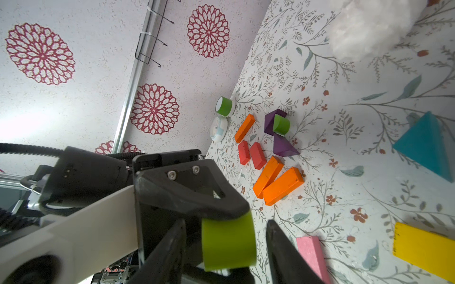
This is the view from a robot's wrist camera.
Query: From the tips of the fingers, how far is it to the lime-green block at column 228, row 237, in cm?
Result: 1.1 cm
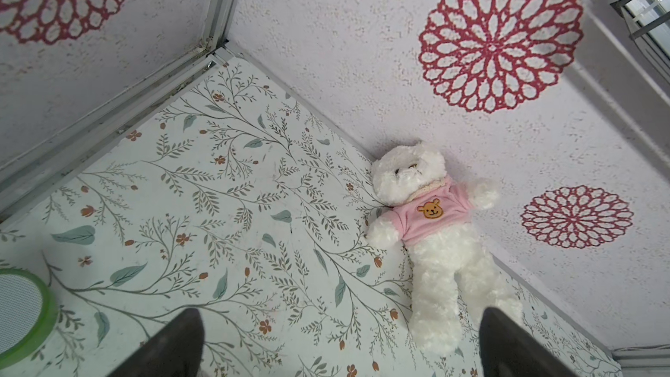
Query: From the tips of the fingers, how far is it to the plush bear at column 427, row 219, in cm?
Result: 39.2 cm
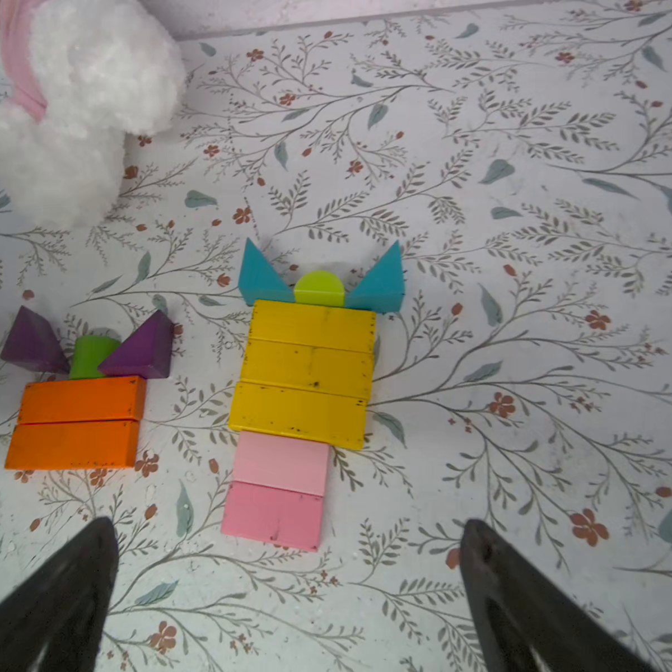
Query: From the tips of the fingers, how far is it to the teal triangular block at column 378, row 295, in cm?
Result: 19.1 cm
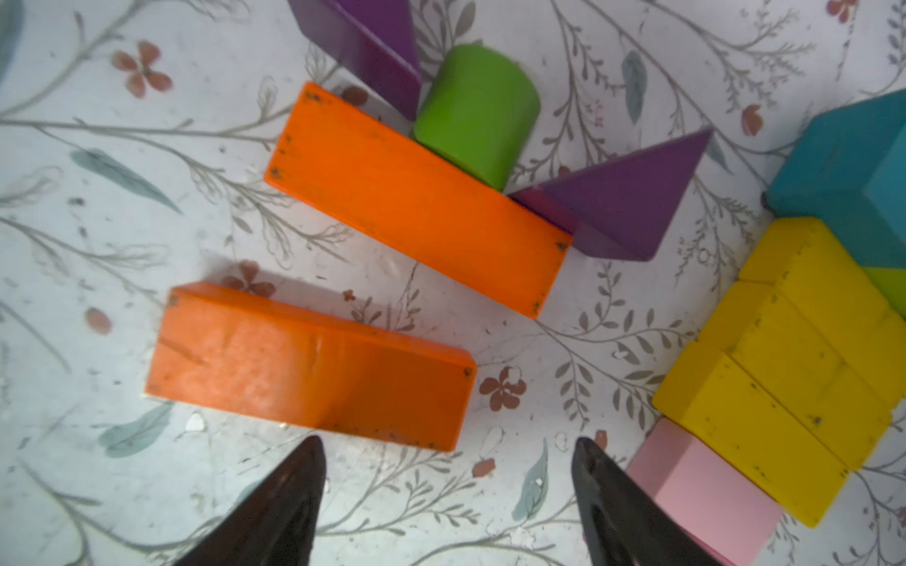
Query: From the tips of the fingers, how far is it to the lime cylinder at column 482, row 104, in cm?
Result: 9.7 cm
